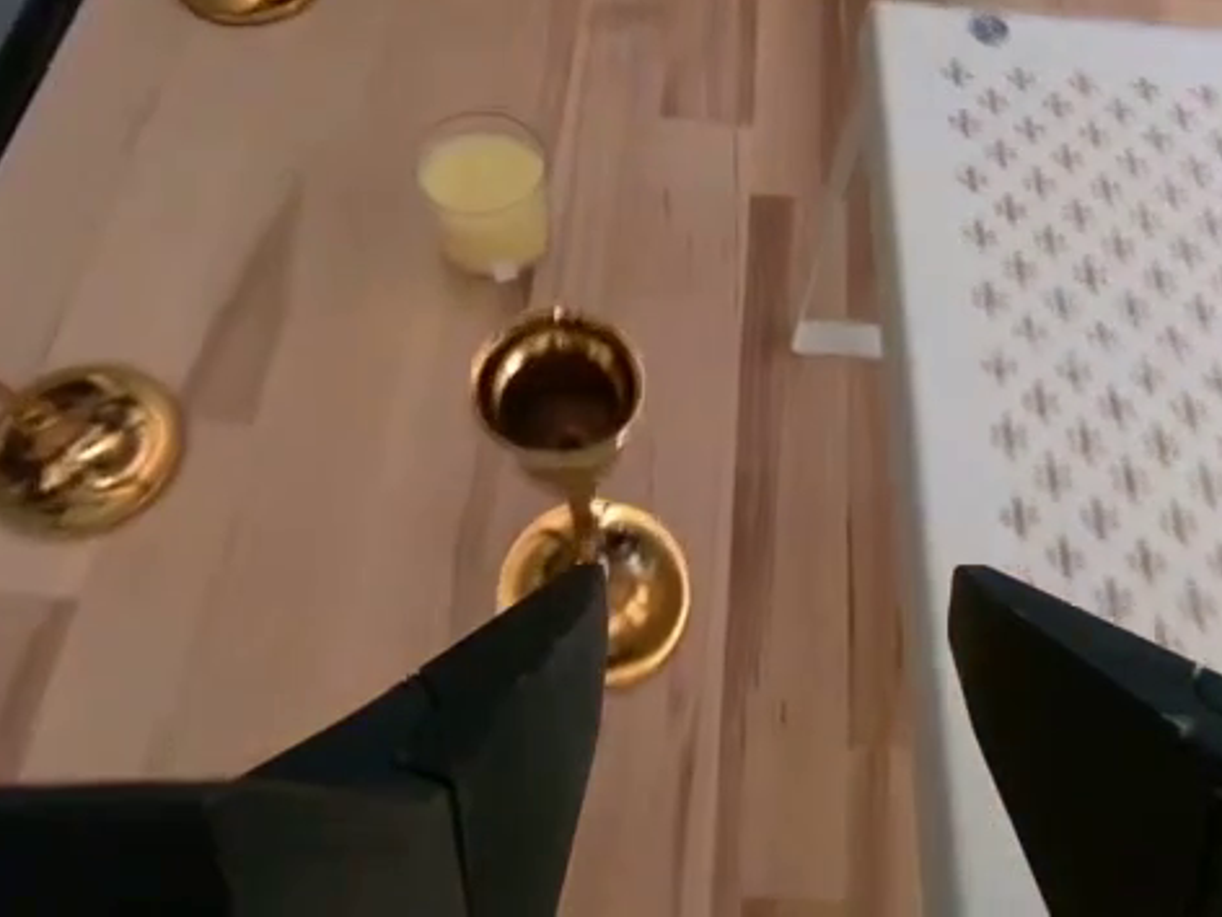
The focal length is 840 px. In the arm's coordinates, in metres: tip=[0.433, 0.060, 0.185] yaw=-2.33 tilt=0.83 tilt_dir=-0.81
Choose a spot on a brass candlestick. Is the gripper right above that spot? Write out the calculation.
Brass candlestick: at (557, 369)
Spot straight below the gripper: (714, 766)
Offset right in the image ~ -0.040 m
Offset up in the image ~ 0.055 m
Image right, in the arm's axes = (cos(yaw), sin(yaw)) = (cos(-2.33), sin(-2.33)) = (-0.688, -0.725)
Image up, in the arm's axes = (-sin(yaw), cos(yaw)) = (0.725, -0.688)
Move = offset right * image right + offset up * image up = -0.040 * (-0.688, -0.725) + 0.055 * (0.725, -0.688) = (0.067, -0.009) m
Goal = tip + move = (0.433, 0.060) + (0.067, -0.009) = (0.500, 0.051) m
Length of the move = sqrt(0.067**2 + (-0.009)**2) = 0.068 m
Lined up (within 0.02 m)? 0.068 >= 0.02, so no
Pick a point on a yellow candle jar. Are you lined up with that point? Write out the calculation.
Yellow candle jar: at (482, 154)
Spot straight below the gripper: (714, 766)
Offset right in the image ~ -0.095 m
Offset up in the image ~ 0.219 m
Image right, in the arm's axes = (cos(yaw), sin(yaw)) = (cos(-2.33), sin(-2.33)) = (-0.688, -0.725)
Image up, in the arm's axes = (-sin(yaw), cos(yaw)) = (0.725, -0.688)
Move = offset right * image right + offset up * image up = -0.095 * (-0.688, -0.725) + 0.219 * (0.725, -0.688) = (0.224, -0.082) m
Goal = tip + move = (0.433, 0.060) + (0.224, -0.082) = (0.657, -0.022) m
Length of the move = sqrt(0.224**2 + (-0.082)**2) = 0.239 m
Lined up (within 0.02 m)? 0.239 >= 0.02, so no
